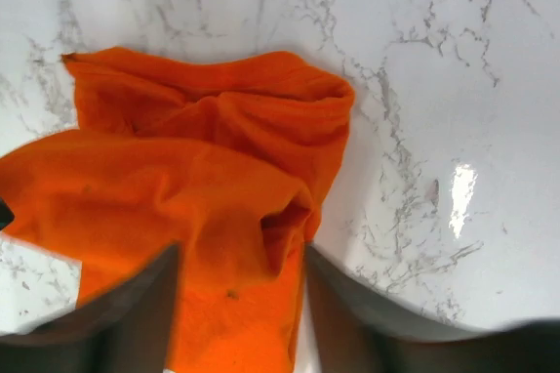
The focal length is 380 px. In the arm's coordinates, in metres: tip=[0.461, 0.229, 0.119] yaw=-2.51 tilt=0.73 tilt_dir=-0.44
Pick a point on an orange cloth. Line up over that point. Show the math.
Orange cloth: at (216, 157)
Where the gripper would land: (292, 208)
Gap right in the picture ~ -0.040 m
Gap up in the picture ~ 0.029 m
Picture right, in the arm's axes = (cos(yaw), sin(yaw)) = (cos(-2.51), sin(-2.51)) = (-0.807, -0.590)
Picture up, in the arm's axes = (-sin(yaw), cos(yaw)) = (0.590, -0.807)
Move = gap right * picture right + gap up * picture up = -0.040 * (-0.807, -0.590) + 0.029 * (0.590, -0.807) = (0.049, 0.000) m
Target = tip + move = (0.461, 0.229) + (0.049, 0.000) = (0.510, 0.229) m
Distance to move = sqrt(0.049**2 + 0.000**2) = 0.049 m
Lined up before moving (within 0.02 m)? 0.049 >= 0.02, so no
